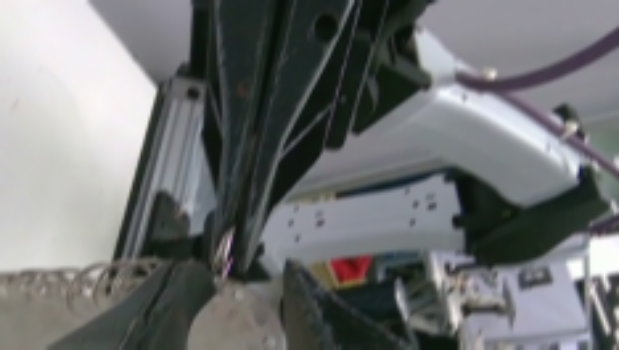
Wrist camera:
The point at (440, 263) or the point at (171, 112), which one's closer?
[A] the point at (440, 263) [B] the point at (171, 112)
B

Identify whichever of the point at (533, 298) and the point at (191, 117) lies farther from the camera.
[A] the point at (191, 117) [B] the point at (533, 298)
B

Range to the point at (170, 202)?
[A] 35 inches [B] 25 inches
B

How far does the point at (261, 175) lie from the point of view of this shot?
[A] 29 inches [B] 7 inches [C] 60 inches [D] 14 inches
B

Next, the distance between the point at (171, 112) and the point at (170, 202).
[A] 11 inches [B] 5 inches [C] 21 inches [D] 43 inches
B

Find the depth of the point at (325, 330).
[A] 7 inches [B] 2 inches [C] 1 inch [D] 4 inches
D

